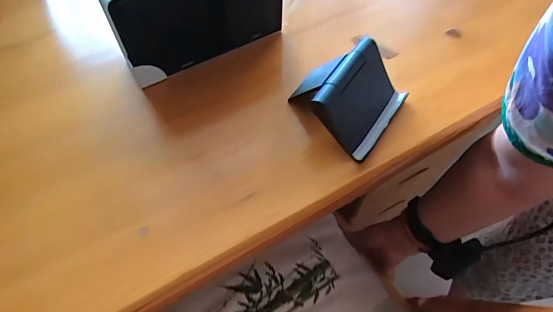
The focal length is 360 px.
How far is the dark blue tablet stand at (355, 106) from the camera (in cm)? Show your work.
Endpoints: (378, 46), (315, 115)
Physical size ~ 9.1 cm
Size in pixels = sqrt((378 - 315)**2 + (115 - 46)**2) = 93 px
Distance = focal length * physical size / size in pixels = 360 * 9.1 / 93 = 35.2 cm
